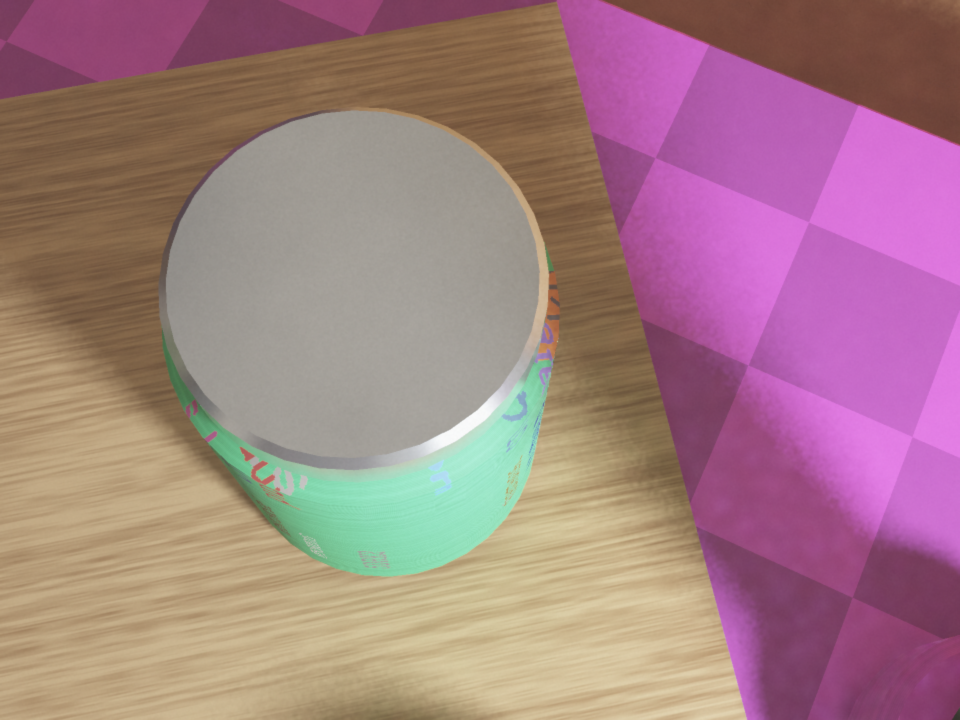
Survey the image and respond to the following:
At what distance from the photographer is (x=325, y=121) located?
0.272 metres

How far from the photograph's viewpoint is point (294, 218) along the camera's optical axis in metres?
0.265

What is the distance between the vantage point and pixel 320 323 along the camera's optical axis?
25.8 cm

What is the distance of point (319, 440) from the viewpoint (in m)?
0.250

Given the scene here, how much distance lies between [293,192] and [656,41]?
0.200 m

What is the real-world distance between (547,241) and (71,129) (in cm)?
16.0

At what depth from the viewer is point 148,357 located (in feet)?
1.271

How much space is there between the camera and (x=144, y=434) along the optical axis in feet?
1.246

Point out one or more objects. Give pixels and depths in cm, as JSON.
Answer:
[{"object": "jar", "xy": [364, 334], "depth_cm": 25.7}]

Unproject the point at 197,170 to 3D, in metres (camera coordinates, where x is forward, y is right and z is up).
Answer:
(0.407, -0.092, 0.061)

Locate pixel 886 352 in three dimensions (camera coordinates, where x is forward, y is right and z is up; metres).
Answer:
(0.391, 0.126, 0.002)

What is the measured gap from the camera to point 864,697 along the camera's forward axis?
34.7cm

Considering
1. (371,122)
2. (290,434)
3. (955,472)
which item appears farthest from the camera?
(955,472)

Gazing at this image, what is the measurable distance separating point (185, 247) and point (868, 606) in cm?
22.4

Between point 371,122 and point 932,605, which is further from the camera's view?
point 932,605

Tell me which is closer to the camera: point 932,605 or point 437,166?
point 437,166

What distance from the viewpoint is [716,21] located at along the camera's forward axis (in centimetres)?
84.9
